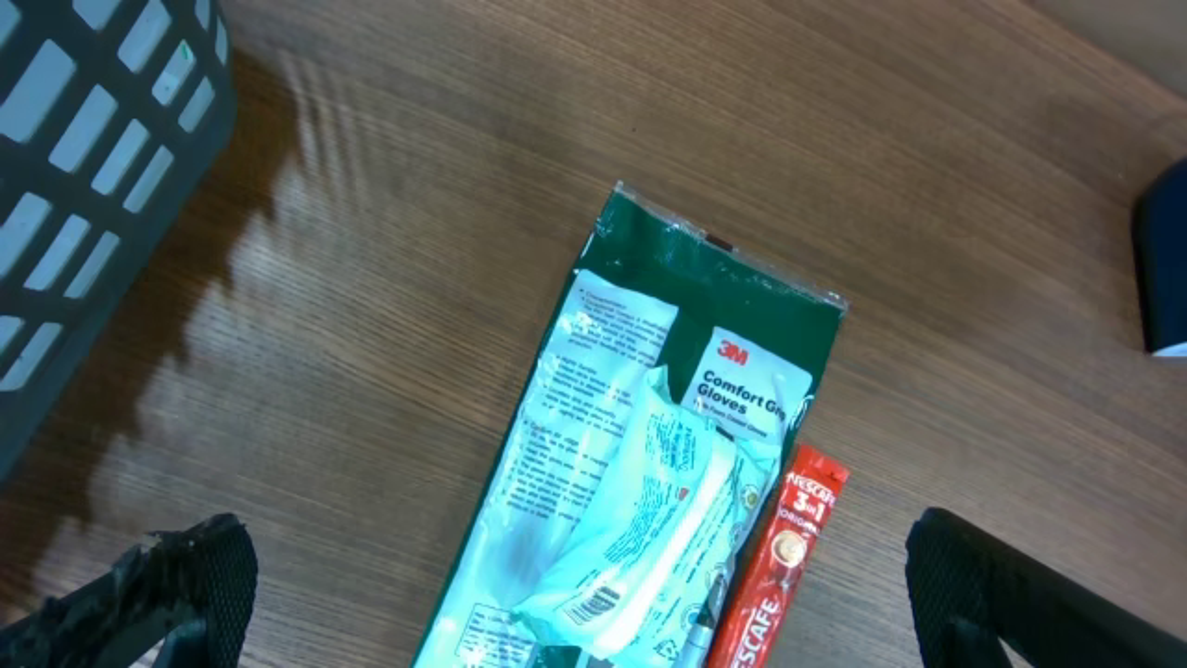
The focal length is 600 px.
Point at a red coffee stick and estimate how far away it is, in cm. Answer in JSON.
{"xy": [813, 481], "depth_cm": 30.3}
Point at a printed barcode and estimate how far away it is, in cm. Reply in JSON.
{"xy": [599, 603], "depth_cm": 24.0}
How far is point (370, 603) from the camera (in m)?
0.265
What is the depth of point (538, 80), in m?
0.313
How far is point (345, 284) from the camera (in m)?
0.281
